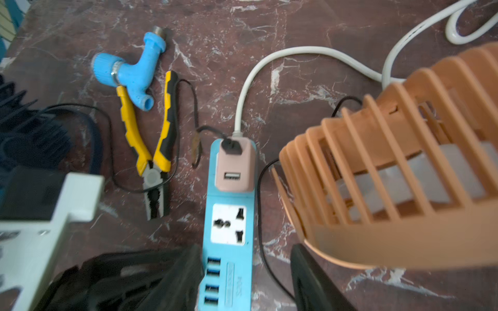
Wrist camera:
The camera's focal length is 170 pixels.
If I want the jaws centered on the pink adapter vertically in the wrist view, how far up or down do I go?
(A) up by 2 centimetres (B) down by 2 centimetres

A

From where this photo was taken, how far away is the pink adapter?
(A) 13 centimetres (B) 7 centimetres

A

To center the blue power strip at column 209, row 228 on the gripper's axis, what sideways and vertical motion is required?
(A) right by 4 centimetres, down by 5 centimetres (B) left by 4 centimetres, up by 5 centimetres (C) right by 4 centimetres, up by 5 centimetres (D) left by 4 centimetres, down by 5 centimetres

D

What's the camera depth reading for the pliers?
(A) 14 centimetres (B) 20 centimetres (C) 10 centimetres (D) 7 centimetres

B

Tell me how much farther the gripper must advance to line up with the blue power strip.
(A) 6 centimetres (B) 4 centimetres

A

